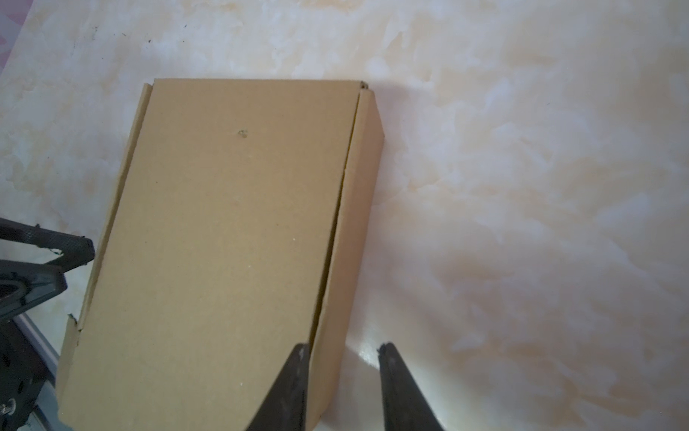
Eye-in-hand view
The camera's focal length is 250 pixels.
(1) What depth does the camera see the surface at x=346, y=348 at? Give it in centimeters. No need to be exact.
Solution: 16 cm.
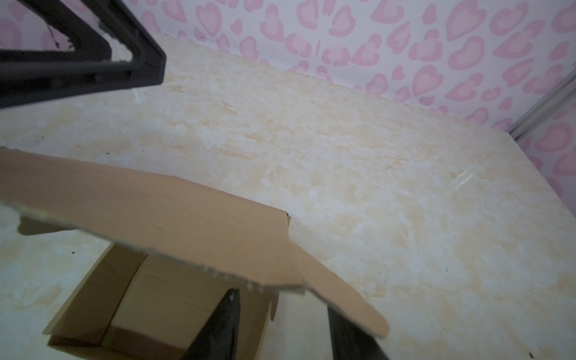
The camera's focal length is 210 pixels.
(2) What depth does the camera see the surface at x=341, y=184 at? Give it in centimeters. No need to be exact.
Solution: 36 cm.
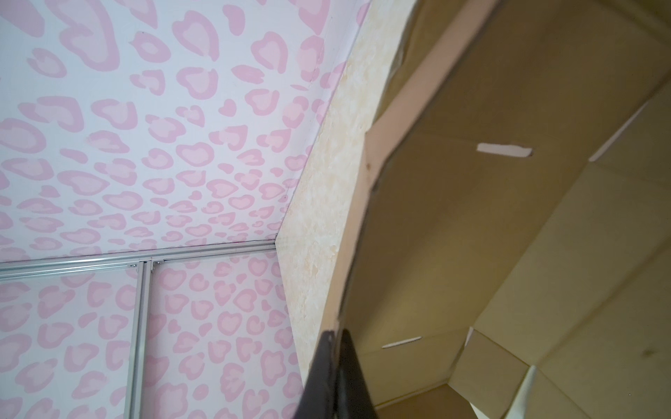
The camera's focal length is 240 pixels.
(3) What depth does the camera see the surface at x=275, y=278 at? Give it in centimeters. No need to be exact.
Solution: 87 cm.
